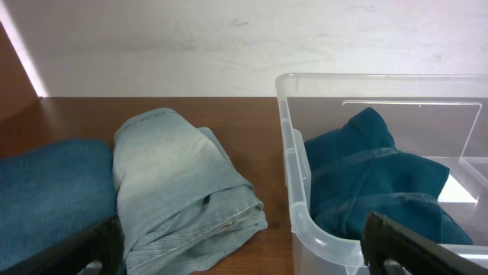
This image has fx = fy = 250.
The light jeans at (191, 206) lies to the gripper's left.
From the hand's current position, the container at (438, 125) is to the right.
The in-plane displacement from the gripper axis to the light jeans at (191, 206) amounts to 5.6cm to the left and 10.7cm down.
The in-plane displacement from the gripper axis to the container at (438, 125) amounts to 29.0cm to the right and 7.3cm down.
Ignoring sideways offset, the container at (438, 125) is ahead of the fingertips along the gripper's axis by 26.9cm.
